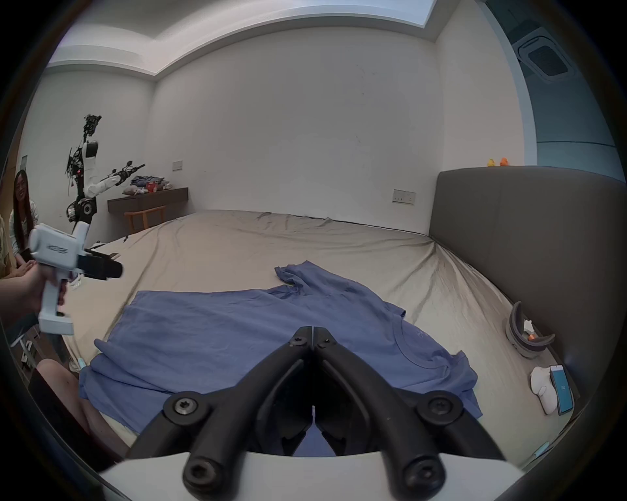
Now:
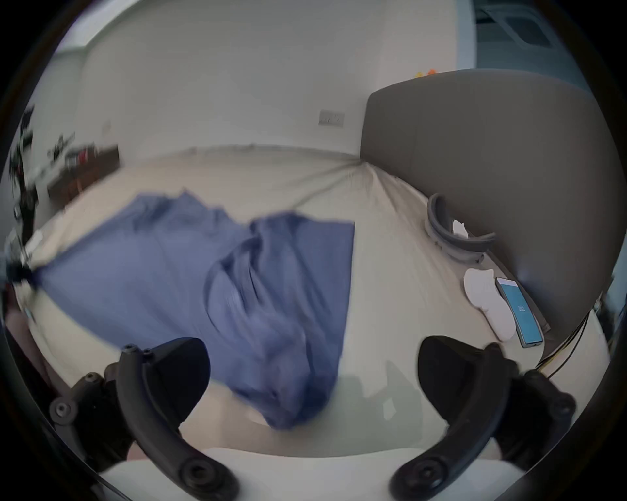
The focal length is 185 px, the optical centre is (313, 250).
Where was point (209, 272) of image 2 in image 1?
hidden
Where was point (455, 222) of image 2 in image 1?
[525, 321]
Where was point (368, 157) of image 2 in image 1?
[438, 238]
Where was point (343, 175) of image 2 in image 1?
[432, 271]
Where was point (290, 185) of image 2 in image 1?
[397, 289]
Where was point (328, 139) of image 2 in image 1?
[399, 217]
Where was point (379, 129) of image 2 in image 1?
[452, 213]
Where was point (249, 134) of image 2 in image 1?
[325, 207]
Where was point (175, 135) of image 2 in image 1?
[250, 194]
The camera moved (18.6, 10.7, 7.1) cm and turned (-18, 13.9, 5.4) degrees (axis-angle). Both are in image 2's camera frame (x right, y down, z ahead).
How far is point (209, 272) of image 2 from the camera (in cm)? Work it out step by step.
Match in image 1: hidden, so can't triangulate
Depth ≈ 24.5 cm
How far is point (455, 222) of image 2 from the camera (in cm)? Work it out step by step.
Match in image 1: (525, 321)
Lens distortion: too large to triangulate
Depth ≈ 37.0 cm
